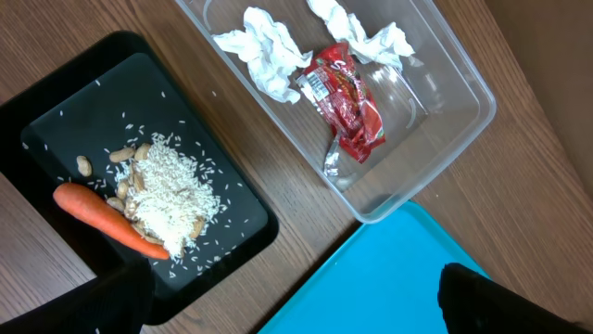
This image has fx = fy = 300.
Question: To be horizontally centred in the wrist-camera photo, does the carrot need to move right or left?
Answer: Right

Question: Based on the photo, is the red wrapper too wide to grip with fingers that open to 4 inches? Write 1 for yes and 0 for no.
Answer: 0

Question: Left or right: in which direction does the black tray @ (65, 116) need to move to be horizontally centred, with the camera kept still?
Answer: Right

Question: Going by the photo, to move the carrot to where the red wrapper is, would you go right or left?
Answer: Right

